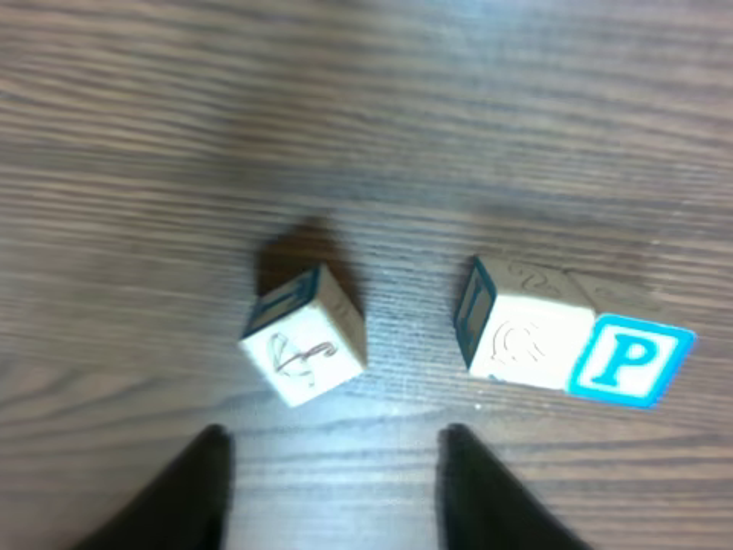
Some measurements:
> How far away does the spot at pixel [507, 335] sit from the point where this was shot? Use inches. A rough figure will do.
6in or so.
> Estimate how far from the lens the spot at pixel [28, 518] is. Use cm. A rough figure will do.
23cm or so.
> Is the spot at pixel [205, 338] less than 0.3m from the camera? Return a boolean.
True
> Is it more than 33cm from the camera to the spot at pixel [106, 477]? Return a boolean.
False
